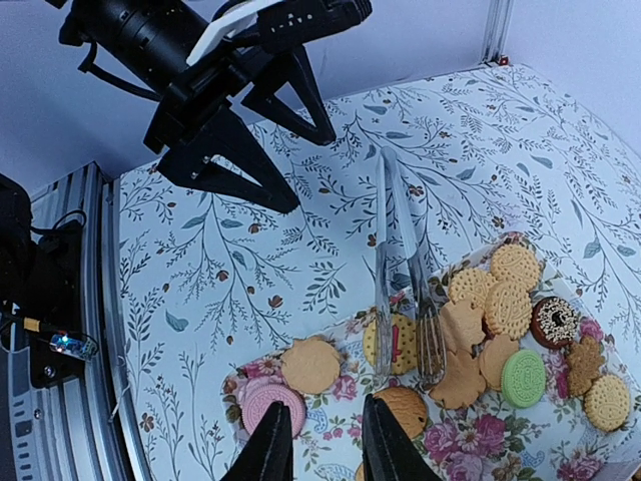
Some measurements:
[request] What's the forward offset of the floral tray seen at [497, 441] from the fingertips along the tool axis? Roughly is fine.
[reply] It's 0.05 metres.
[request] The gripper should point straight at the floral tray. How far must it move in each in-plane direction? Roughly is fine.
[reply] Go 0.13 metres right and 0.13 metres down.
